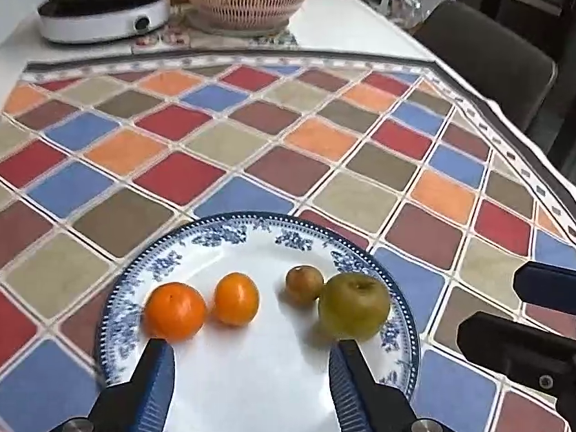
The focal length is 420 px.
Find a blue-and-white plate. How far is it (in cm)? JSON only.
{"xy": [250, 417], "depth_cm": 24.4}
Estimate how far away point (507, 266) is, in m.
0.35
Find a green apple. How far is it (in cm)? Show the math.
Location: (353, 304)
Opposite edges: (318, 306), (390, 306)
Span in the image = 390 - 318 = 72 px
Real span ≈ 4.8 cm
Distance = focal length · real span / span in the image = 420 · 4.8 / 72 = 28.0 cm
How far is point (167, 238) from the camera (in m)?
0.33
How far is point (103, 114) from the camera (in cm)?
47.3
